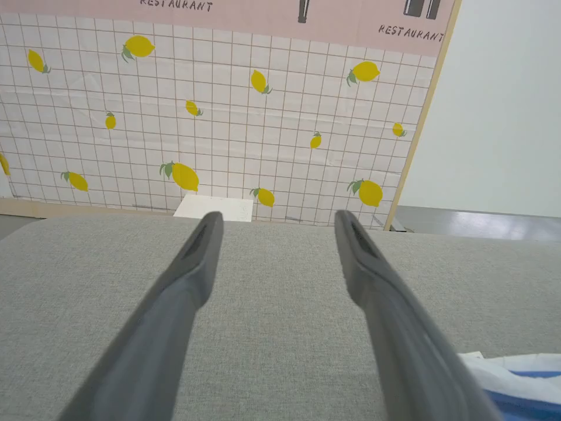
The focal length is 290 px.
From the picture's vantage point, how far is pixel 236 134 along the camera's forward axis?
809mm

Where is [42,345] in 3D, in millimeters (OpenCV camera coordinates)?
(-185, 105, 210)

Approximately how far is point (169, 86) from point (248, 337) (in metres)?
0.714

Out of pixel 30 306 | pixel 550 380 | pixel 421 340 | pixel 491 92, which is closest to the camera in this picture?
pixel 421 340

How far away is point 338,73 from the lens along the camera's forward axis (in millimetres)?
745

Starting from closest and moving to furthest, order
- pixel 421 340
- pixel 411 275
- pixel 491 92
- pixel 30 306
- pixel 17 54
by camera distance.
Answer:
pixel 421 340, pixel 30 306, pixel 411 275, pixel 17 54, pixel 491 92

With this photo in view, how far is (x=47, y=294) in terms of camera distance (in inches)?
9.97

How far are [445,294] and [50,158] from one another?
3.399 feet

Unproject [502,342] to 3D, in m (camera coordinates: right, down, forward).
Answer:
(0.199, 0.118, 0.261)

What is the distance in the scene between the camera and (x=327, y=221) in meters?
0.966

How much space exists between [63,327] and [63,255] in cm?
11.0

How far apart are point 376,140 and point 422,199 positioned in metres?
0.441

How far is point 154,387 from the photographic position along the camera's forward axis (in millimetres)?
57

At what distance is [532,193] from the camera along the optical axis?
1.152 m

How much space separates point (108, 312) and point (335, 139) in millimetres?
729

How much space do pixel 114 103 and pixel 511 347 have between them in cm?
92.1

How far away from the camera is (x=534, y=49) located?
886 mm

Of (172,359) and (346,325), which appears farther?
(346,325)

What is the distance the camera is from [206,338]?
0.231 meters

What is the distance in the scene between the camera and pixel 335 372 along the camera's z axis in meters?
0.219

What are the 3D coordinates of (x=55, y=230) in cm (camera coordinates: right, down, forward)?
(-29.3, 2.6, 35.2)

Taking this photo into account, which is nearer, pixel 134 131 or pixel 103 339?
pixel 103 339
